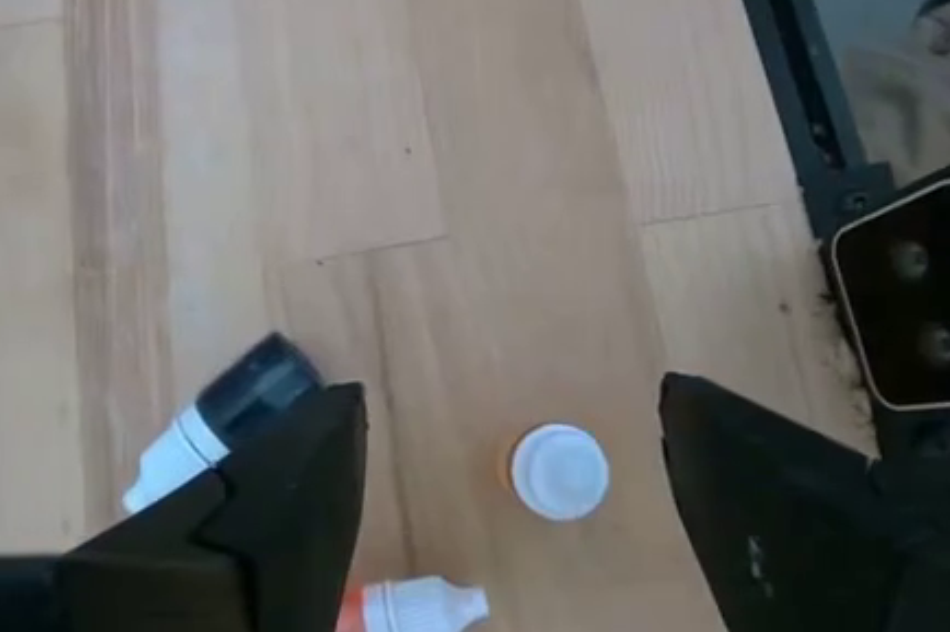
**Give the horizontal offset in the image from the fingertips to the white cap seen at (557, 460).**
1.0 cm to the right

**Camera view: the bottle seen at (270, 377) left or right of the gripper?
a. right b. left**
b

**I'd like the distance from the camera to the bottle seen at (270, 377).
a. 7.1 cm b. 15.2 cm**
b

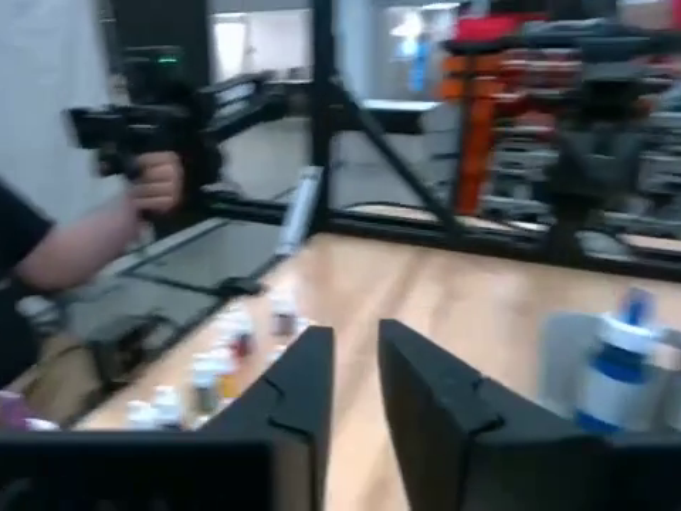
**Give the horizontal offset in the image from the fingertips to the blue-tipped.
a. 20.3 cm to the left b. 20.3 cm to the right**
b

**I'd like the distance from the camera to the blue-tipped.
a. 47.3 cm b. 118.3 cm c. 29.9 cm d. 74.8 cm**
c

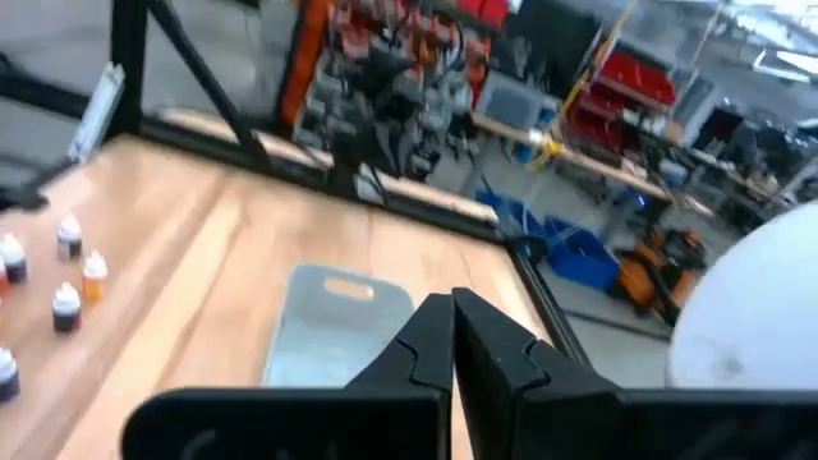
**Give the horizontal offset in the image from the fingertips to the round bottle seen at (67, 306).
a. 30.7 cm to the left b. 30.7 cm to the right**
a

**I'd like the distance from the camera to the round bottle seen at (67, 306).
a. 35.4 cm b. 20.1 cm**
a

